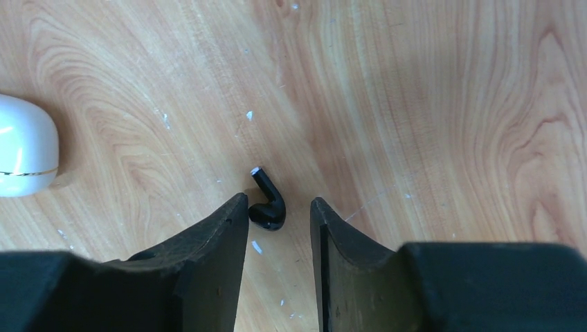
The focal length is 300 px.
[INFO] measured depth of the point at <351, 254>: 74 mm
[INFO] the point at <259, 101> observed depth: 139 mm
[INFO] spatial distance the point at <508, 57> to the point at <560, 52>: 23 mm
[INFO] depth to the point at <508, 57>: 134 mm
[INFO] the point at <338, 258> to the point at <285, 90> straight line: 89 mm
